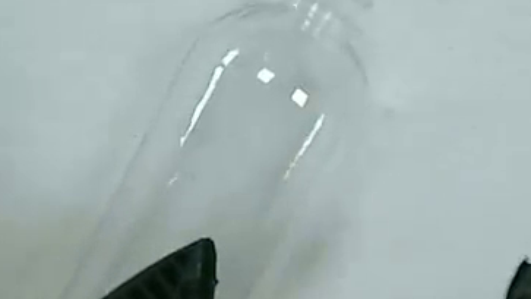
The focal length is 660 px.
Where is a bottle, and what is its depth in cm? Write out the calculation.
Pixel: (256, 123)
Endpoints: (156, 117), (315, 198)
Apparent span = sqrt((315 - 156)^2 + (198 - 117)^2) = 178 px
Real span: about 4.6 cm
Depth = focal length * real span / apparent span = 660 * 4.6 / 178 = 17.1 cm
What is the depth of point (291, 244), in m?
0.174
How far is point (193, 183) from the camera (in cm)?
17.1
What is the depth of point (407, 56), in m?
0.164
